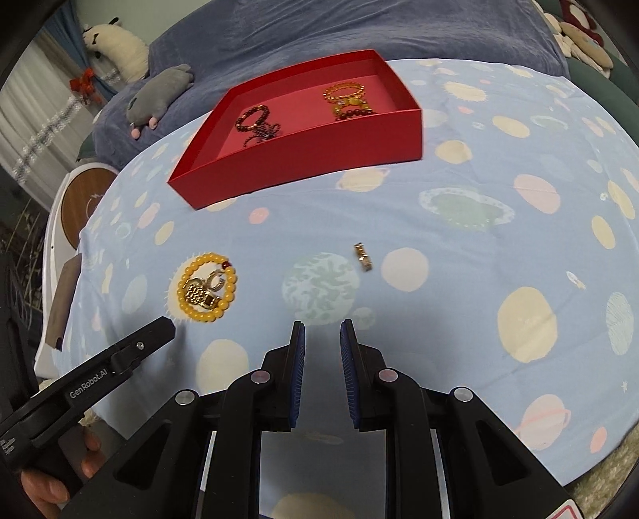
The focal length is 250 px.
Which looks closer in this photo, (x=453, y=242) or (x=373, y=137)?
(x=453, y=242)

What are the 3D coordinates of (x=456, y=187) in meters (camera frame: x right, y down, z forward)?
(0.103, -0.062, 0.161)

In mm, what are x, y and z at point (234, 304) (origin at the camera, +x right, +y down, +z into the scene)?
(-63, 25, 172)

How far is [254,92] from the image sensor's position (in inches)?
12.57

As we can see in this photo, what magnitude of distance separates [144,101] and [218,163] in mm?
1122

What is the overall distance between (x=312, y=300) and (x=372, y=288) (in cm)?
3.8

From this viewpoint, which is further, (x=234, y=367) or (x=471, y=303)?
(x=234, y=367)

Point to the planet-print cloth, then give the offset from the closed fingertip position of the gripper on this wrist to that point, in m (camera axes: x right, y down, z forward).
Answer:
[459,240], offset (0.089, -0.055, 0.013)

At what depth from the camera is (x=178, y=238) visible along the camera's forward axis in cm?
23.1

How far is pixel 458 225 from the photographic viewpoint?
0.482 ft

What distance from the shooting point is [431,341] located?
12.2cm

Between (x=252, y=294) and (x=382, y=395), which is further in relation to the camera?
(x=252, y=294)

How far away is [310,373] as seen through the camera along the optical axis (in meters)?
0.134

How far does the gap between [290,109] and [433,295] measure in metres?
0.307

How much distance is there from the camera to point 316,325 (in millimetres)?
147

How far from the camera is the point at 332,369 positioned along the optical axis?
13.2 centimetres

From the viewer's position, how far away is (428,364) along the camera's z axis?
11.7 centimetres

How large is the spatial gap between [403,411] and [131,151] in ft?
4.418
